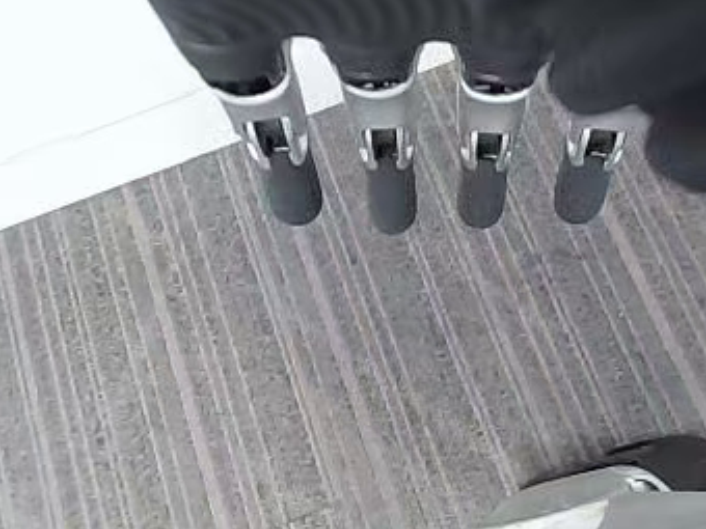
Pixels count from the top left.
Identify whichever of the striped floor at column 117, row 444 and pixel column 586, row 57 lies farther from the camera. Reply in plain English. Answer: The striped floor at column 117, row 444 is more distant.
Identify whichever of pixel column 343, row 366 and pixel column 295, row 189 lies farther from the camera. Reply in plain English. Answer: Pixel column 343, row 366 is more distant.
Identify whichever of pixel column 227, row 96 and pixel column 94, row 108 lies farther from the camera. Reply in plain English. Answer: Pixel column 94, row 108 is more distant.
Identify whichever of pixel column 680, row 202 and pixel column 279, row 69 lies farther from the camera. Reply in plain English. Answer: Pixel column 680, row 202 is more distant.
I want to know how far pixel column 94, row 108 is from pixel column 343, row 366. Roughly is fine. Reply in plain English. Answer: 34 cm or so.
